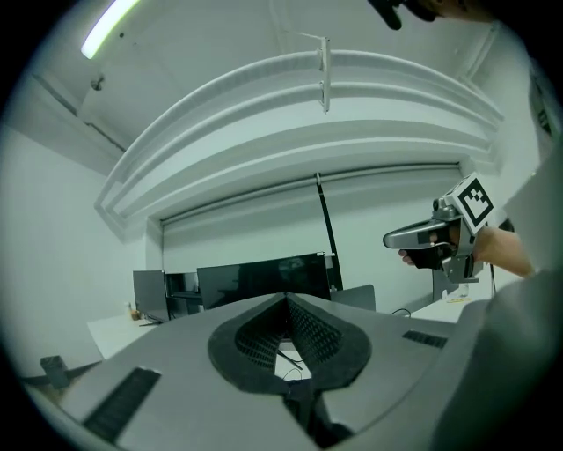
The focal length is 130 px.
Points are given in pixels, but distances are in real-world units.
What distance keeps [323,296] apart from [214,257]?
978mm

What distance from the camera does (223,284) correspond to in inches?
22.08

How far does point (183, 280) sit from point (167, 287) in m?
0.295

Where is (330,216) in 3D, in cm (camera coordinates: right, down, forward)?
(34.7, -7.0, 95.0)

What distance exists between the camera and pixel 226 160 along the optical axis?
0.956m

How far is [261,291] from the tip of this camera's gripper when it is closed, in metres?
0.477

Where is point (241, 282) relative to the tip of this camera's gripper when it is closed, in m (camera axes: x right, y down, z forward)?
(-0.192, 0.196, 0.434)

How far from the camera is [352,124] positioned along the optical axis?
2.450ft

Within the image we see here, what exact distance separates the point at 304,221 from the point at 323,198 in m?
0.228

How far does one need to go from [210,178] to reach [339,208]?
1058mm

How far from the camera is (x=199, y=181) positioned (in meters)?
1.033

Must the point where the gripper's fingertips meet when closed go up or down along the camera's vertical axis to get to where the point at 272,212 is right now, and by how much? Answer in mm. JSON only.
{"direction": "up", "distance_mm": 156}

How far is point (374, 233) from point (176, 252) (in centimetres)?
185.1

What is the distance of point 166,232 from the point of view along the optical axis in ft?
4.151

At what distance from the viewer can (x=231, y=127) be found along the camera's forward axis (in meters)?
0.779

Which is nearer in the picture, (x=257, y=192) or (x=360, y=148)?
(x=360, y=148)

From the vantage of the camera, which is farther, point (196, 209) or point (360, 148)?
point (196, 209)

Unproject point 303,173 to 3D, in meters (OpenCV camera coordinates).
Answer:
(0.158, -0.399, 0.977)

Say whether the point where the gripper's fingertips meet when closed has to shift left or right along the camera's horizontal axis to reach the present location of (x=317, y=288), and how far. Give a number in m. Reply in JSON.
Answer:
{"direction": "right", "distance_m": 0.123}

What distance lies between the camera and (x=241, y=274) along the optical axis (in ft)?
1.800

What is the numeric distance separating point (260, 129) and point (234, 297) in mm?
1041

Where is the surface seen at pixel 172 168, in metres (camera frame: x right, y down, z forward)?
(-0.999, -0.516, 0.943)

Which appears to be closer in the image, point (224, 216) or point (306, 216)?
point (306, 216)

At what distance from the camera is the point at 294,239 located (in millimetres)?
972

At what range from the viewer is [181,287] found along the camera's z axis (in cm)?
113.2
